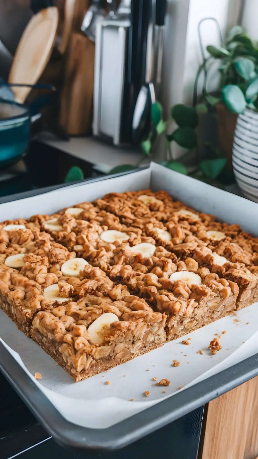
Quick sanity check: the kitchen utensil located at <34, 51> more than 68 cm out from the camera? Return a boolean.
True
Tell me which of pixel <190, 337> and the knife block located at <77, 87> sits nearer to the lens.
pixel <190, 337>
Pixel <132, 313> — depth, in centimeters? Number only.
81.3
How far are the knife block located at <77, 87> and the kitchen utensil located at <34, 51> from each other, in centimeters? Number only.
12.0
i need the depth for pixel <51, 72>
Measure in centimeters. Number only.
129.6
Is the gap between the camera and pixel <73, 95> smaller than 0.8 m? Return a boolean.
False
